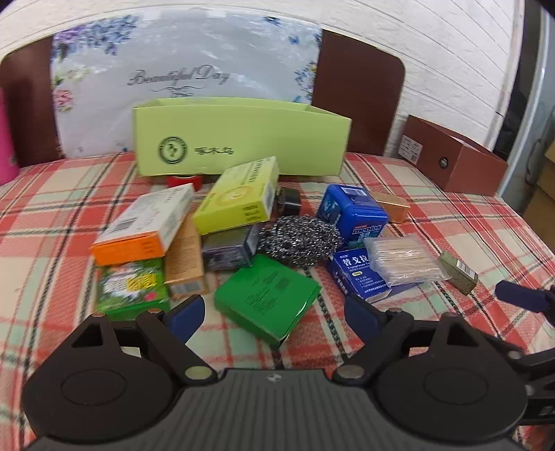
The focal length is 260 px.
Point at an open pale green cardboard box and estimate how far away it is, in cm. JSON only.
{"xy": [239, 137], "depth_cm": 29.2}
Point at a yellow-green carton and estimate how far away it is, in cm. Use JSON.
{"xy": [239, 198], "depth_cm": 22.7}
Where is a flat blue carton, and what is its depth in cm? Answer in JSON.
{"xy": [357, 278], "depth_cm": 21.7}
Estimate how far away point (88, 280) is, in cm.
18.6
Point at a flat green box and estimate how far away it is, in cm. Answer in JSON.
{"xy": [267, 298], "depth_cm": 18.7}
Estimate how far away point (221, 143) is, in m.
0.29
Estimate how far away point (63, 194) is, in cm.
26.7
